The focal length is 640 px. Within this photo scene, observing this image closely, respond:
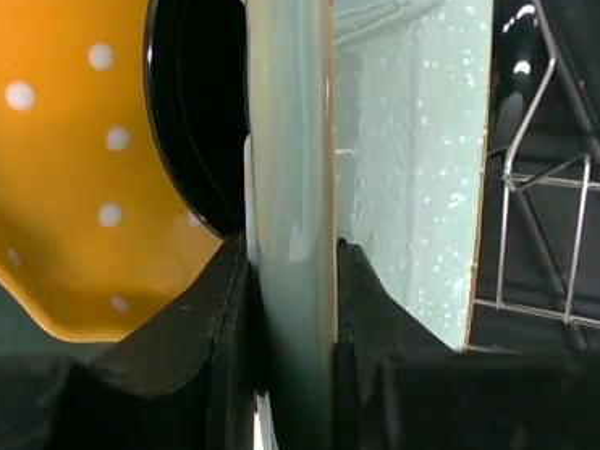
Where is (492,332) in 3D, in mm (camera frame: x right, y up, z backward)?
(95, -53, -313)

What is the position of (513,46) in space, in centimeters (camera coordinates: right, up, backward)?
(9.3, 7.8, -26.7)

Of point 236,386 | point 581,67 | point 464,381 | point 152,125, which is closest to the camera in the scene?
point 464,381

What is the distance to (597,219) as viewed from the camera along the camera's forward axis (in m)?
0.27

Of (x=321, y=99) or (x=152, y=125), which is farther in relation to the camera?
(x=152, y=125)

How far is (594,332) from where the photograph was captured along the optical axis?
0.28 metres

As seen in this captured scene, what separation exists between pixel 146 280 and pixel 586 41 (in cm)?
20.3

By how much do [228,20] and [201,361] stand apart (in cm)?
12.9

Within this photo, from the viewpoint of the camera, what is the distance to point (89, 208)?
20.7cm

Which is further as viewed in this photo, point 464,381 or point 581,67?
point 581,67

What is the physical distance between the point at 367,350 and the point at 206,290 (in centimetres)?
3.7

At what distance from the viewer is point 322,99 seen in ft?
0.31

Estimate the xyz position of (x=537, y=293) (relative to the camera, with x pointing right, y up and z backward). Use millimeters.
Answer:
(112, -32, -296)

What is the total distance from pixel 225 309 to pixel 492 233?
0.22m

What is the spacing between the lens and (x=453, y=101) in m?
0.19

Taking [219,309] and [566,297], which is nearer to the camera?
[219,309]

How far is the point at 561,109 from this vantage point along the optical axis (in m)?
0.27

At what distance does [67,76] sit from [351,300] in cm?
12.9

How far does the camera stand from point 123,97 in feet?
0.67

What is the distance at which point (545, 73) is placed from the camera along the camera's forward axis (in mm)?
264

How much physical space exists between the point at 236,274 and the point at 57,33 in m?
0.11

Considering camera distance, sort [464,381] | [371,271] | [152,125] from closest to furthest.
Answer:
[464,381] → [371,271] → [152,125]

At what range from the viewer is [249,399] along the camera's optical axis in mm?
103
